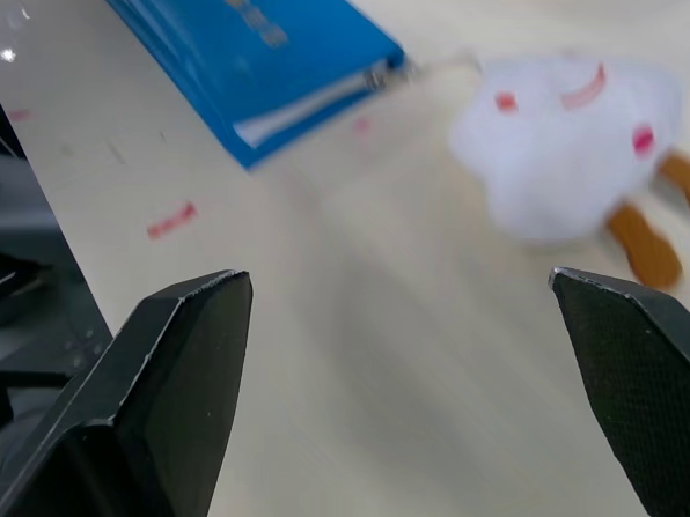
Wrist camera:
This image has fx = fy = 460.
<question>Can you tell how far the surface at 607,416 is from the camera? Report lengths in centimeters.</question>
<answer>8.0 centimetres.</answer>
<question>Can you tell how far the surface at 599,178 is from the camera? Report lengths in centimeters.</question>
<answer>13.8 centimetres.</answer>
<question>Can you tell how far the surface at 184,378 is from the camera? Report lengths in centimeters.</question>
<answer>6.4 centimetres.</answer>
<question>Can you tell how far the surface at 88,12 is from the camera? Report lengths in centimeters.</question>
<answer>24.1 centimetres.</answer>
